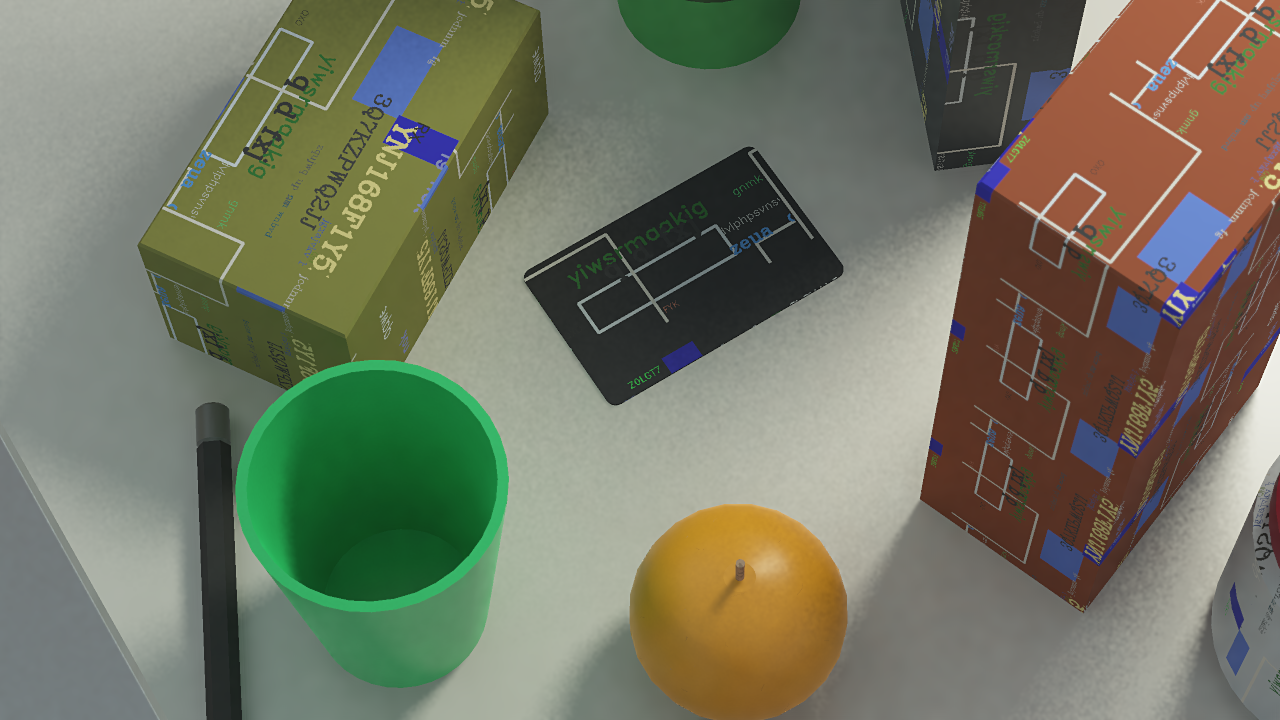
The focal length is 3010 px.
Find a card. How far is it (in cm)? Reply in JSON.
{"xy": [682, 275], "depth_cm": 93.1}
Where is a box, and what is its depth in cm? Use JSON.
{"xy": [1114, 292], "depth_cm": 71.6}
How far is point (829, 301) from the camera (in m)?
0.93
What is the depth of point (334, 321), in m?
0.86
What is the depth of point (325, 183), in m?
0.88
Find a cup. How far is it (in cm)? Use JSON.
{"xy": [379, 515], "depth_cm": 88.4}
